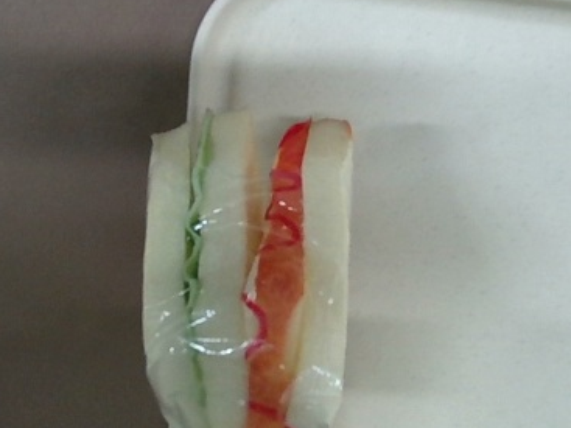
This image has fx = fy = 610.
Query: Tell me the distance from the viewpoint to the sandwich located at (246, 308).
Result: Depth: 121mm.
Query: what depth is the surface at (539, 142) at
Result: Close to 189mm.
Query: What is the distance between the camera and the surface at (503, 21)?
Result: Roughly 181mm from the viewpoint.
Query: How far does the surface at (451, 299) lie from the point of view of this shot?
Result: The surface at (451, 299) sits about 207mm away.
